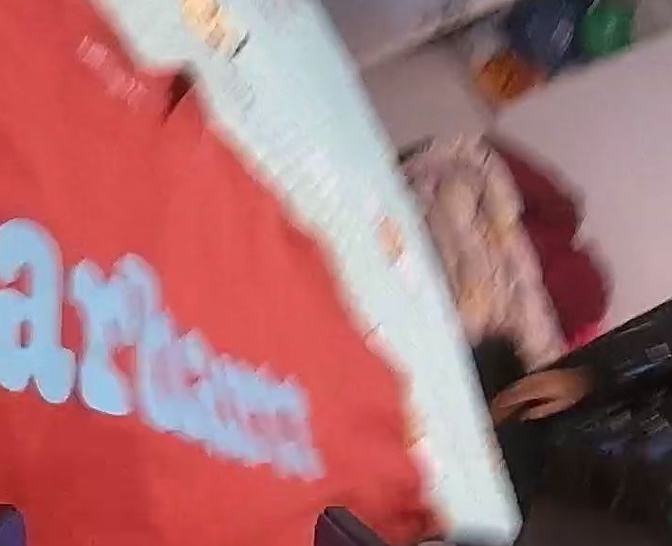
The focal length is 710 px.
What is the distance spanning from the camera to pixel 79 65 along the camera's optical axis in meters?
0.239

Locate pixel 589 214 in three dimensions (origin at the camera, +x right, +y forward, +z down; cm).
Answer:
(90.9, 239.5, -22.0)

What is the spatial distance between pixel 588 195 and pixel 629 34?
31.48 inches

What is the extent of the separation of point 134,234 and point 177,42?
206mm

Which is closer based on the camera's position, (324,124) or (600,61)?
(324,124)

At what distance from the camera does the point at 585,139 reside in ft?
8.311

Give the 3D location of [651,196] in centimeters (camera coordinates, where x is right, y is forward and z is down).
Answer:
(113.6, 233.4, -28.9)

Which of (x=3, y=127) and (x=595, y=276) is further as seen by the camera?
(x=595, y=276)

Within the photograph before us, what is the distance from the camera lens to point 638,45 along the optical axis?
8.596 feet

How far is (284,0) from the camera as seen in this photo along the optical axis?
3.275 ft

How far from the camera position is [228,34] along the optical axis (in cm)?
52.7

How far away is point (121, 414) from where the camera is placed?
0.178 m

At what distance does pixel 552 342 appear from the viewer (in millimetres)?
1659

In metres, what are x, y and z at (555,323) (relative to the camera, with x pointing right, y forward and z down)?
(0.555, 1.711, 0.113)

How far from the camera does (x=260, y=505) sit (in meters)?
0.230

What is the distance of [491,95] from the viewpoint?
2.776 metres

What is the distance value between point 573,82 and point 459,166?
43.67 inches

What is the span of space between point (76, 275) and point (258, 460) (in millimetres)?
100

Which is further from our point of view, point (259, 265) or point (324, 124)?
point (324, 124)

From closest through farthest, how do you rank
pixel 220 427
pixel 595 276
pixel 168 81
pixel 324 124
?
pixel 220 427
pixel 168 81
pixel 324 124
pixel 595 276

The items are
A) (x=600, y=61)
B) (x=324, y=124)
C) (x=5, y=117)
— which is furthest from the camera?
(x=600, y=61)

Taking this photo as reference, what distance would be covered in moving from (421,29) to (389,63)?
0.330m

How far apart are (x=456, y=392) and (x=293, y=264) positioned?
20.49 inches
